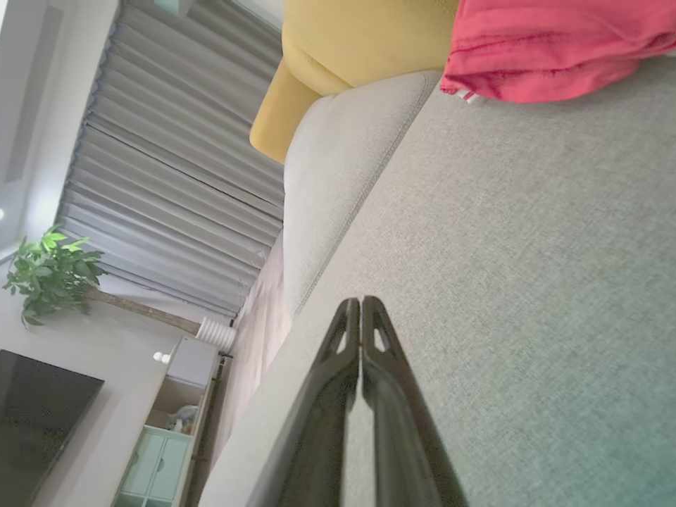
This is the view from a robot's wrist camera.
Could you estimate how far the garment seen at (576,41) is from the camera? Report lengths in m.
0.15 m
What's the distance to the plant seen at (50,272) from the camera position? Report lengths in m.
2.78 m
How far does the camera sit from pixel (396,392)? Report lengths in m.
0.07 m
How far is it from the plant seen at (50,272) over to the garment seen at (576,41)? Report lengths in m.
3.53 m
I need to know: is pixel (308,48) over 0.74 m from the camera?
yes
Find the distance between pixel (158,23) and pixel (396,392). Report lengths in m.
3.90 m
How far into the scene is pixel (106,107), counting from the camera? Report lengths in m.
3.25 m
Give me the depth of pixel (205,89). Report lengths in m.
3.29 m
